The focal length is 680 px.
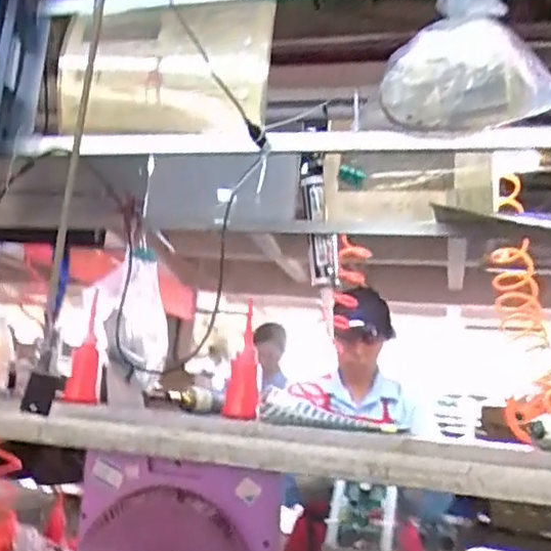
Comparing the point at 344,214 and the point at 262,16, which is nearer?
the point at 262,16

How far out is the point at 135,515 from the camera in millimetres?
1054

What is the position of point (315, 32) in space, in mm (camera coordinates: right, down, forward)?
(91, -549, 1544)

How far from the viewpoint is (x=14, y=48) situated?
3.373 feet

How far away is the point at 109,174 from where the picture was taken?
1.384m

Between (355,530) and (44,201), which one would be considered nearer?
(355,530)

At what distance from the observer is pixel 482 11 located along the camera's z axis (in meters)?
0.930

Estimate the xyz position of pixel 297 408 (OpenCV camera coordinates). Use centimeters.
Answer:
(3.0, 18.5, 94.4)

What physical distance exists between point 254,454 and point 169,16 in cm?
68.7

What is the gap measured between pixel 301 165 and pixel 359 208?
14.3 centimetres

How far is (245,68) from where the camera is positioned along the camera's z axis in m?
1.082

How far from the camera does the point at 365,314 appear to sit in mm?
1916

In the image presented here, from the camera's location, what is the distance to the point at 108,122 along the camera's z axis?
1.147 meters

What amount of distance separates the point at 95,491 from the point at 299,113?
0.871 meters

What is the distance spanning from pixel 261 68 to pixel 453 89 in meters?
0.288

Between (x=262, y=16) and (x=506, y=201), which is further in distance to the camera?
(x=506, y=201)

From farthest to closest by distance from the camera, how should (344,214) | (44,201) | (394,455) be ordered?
1. (44,201)
2. (344,214)
3. (394,455)

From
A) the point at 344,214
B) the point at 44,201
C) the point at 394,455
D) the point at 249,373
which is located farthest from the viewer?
the point at 44,201

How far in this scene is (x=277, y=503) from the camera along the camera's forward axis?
101.2 centimetres

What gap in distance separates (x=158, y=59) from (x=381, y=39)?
2.237 ft

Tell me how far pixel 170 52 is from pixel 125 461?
63.7cm

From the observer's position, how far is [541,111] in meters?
0.892

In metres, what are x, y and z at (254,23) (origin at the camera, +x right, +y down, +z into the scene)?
(-0.032, -0.382, 1.033)
